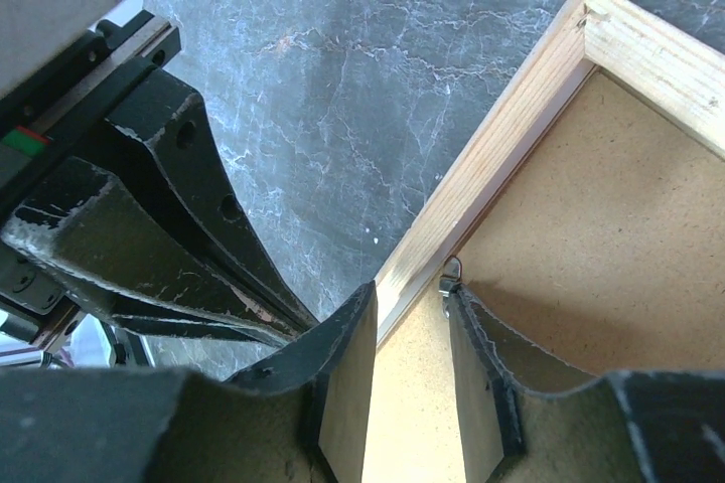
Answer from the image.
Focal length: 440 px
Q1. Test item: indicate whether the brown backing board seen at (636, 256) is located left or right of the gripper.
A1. right

